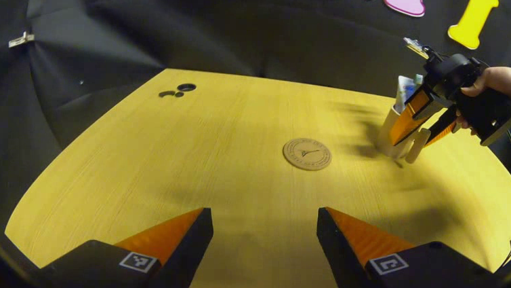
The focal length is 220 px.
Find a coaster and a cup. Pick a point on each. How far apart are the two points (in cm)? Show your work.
Coaster: pixel (307, 153), depth ≈ 36.7 cm
Cup: pixel (383, 135), depth ≈ 39.6 cm
Offset in the image plane ≈ 17.0 cm
Depth offset = 39.6 - 36.7 = 2.9 cm
Total distance = √(offset in the image plane² + depth offset²) = √(17.0² + 2.9²) = 17.2 cm
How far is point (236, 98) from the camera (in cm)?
52.7
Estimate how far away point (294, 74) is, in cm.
66.0
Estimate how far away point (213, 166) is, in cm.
31.5
